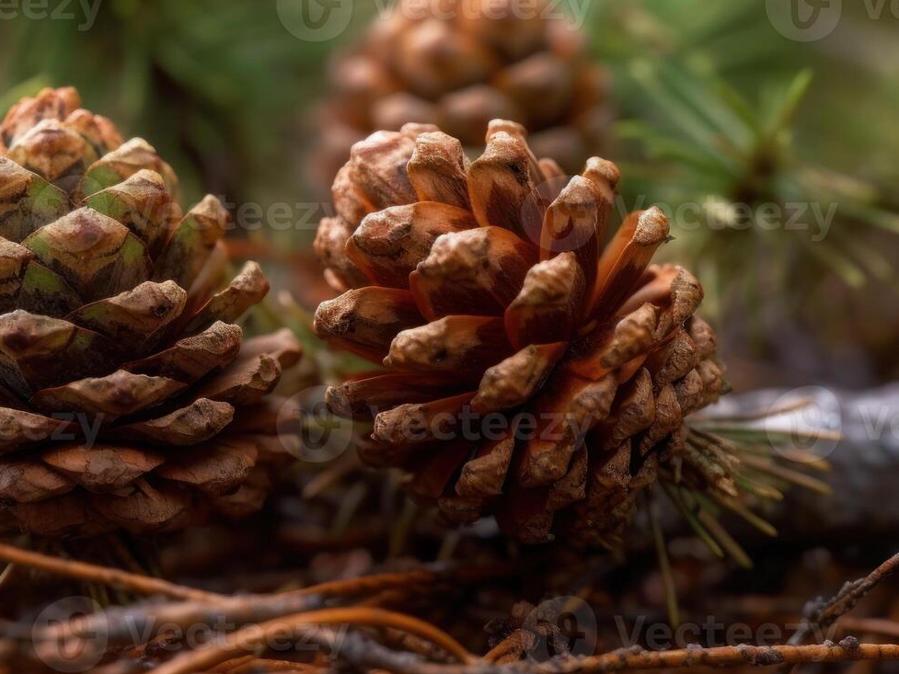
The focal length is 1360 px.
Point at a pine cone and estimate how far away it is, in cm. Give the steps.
Pixel: (80, 340)
Endpoints: (19, 104), (134, 531)
Size in the image = √((134 − 19)² + (531 − 104)²) = 442 px
Actual size ≈ 5.6 cm
Distance = focal length × actual size / size in the image = 1360 × 5.6 / 442 = 17.2 cm
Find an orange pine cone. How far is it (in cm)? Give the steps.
Pixel: (509, 332)
Endpoints: (362, 142), (635, 494)
Size in the image = √((635 − 362)² + (494 − 142)²) = 445 px
Actual size ≈ 5.6 cm
Distance = focal length × actual size / size in the image = 1360 × 5.6 / 445 = 17.1 cm
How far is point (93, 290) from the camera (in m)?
0.17
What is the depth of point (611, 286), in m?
0.17
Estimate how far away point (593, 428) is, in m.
0.17
